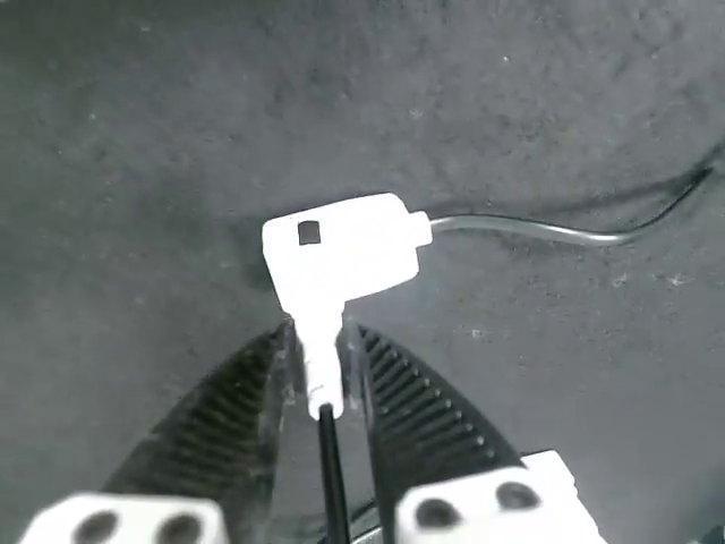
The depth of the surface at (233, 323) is 20 centimeters.
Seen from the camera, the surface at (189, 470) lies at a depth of 8 centimeters.
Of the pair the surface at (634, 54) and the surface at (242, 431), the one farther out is the surface at (634, 54).
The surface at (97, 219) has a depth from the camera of 17 centimeters.
